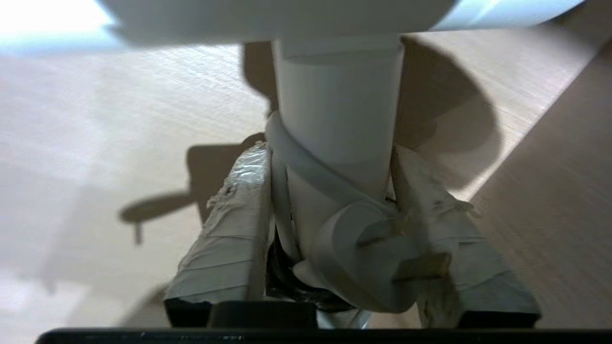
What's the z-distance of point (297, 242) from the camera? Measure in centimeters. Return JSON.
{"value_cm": 10.1}
